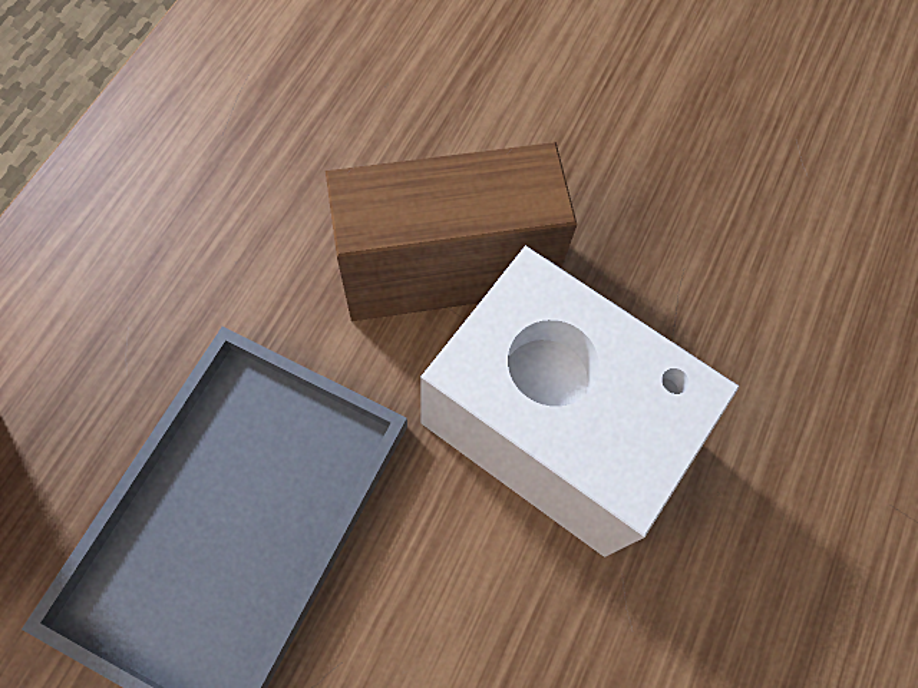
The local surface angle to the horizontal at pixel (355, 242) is 0 deg.
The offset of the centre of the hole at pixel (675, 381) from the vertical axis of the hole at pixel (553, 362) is 3.5 centimetres.
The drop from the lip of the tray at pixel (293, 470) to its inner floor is 0.8 centimetres.
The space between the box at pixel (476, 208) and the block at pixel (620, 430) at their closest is 0.4 centimetres.
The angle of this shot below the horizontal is 69 deg.
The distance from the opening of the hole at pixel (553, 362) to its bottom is 1.6 centimetres.
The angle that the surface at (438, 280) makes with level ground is 90 deg.
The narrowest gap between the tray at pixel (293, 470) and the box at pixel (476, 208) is 2.5 centimetres.
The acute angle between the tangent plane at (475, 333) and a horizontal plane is 0 deg.
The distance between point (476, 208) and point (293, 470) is 10.4 centimetres.
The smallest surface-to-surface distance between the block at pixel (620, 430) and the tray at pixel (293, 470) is 0.5 centimetres.
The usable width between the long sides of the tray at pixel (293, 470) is 6.3 centimetres.
